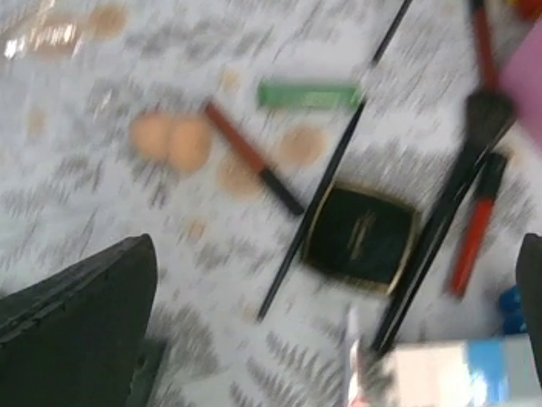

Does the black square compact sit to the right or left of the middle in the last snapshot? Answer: right
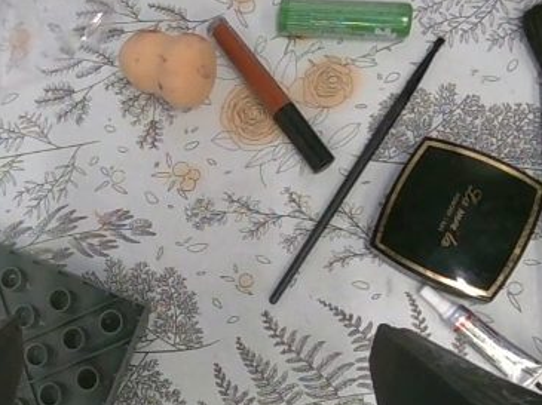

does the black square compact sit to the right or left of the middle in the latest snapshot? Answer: right
